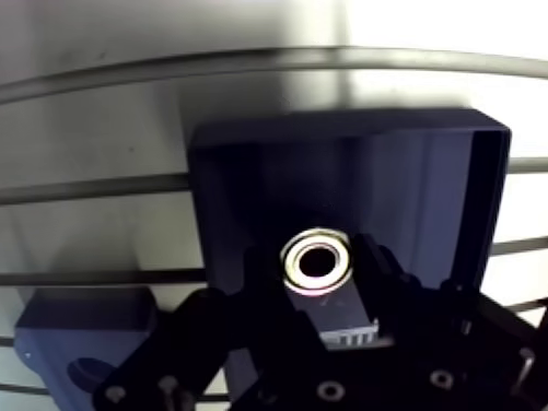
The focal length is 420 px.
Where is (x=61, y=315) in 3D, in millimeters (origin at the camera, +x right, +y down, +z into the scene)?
(-108, 57, 190)

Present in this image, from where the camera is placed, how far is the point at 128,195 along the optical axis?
0.180 metres

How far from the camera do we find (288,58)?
0.163 metres

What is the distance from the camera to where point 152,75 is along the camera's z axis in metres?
0.160

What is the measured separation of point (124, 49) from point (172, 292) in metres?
0.120

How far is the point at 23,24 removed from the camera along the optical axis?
0.138 metres

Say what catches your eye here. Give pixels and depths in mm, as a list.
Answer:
- tray [219,197]: 176 mm
- bearing [317,263]: 178 mm

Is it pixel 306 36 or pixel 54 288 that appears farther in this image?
pixel 54 288

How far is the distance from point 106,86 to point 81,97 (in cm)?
1.2

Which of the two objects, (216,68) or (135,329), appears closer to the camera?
(216,68)

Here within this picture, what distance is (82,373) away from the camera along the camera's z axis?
196 millimetres

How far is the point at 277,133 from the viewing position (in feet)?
0.485

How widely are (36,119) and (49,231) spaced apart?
5.7 centimetres

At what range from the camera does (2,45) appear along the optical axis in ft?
0.461

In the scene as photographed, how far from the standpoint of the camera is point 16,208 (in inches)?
6.96

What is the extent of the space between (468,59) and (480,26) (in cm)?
1.7

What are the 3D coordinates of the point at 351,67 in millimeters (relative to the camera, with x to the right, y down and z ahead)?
(32, -57, 164)

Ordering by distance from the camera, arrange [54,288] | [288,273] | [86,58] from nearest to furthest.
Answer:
[86,58]
[288,273]
[54,288]
